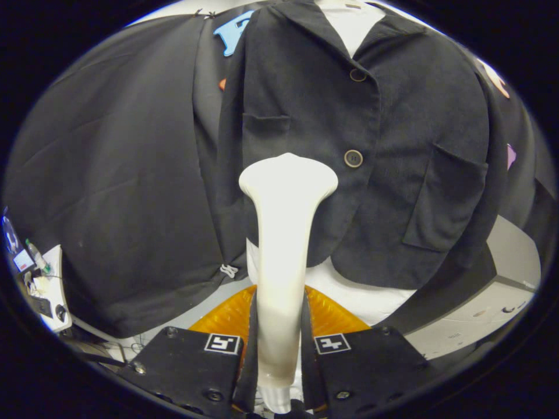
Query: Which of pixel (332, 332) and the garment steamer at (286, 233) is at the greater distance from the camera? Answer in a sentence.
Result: The garment steamer at (286, 233) is the more distant one.
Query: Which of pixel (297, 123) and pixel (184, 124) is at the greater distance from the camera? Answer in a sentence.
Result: Pixel (184, 124) is the more distant one.
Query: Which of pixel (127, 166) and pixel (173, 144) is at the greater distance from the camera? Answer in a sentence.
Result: Pixel (173, 144) is the more distant one.
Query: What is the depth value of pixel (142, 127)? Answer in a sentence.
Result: It's roughly 19.8 in from the lens.
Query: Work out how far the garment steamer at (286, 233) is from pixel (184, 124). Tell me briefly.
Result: 31.7 in or so.
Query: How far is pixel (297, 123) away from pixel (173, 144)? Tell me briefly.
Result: approx 27.0 in
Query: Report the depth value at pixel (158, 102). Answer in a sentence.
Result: I'd estimate 19.9 in.
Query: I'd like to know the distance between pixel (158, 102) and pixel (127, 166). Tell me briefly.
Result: Roughly 12.6 in.
